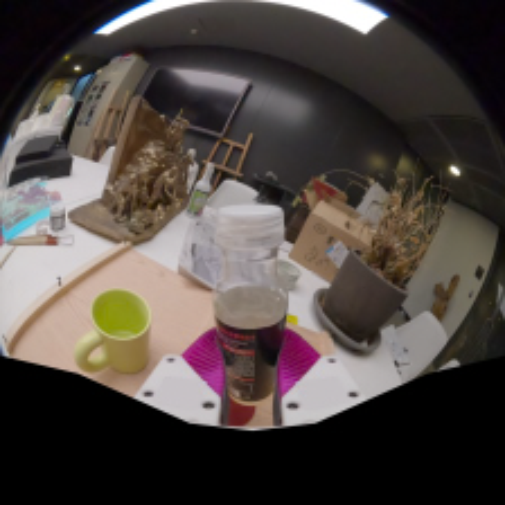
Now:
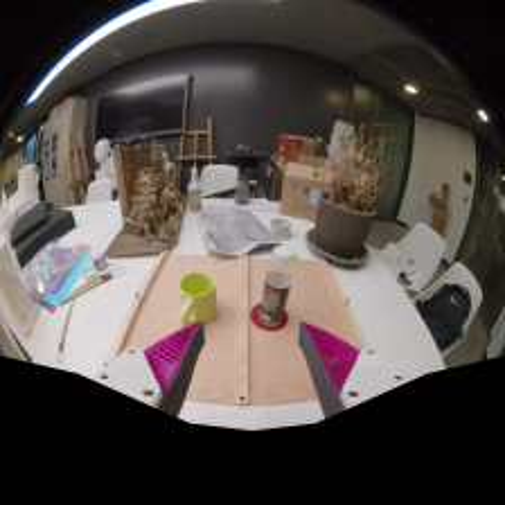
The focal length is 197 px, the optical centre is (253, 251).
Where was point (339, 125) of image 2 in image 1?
[375, 187]
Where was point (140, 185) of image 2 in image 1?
[142, 155]
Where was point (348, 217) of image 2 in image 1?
[382, 288]
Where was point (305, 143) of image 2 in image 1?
[336, 194]
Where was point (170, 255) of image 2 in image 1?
[130, 251]
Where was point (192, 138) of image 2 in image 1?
[227, 148]
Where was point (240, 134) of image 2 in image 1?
[274, 162]
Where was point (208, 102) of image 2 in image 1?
[256, 118]
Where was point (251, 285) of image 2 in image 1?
hidden
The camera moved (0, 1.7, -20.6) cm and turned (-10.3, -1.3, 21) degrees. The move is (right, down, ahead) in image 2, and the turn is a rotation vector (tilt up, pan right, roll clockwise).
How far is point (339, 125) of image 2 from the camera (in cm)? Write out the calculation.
Match in image 1: (375, 187)
Lens distortion: too large to triangulate
Depth by eye ≈ 179.8 cm
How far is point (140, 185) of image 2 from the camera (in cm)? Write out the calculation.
Match in image 1: (142, 155)
Lens distortion: too large to triangulate
Depth by eye ≈ 67.4 cm
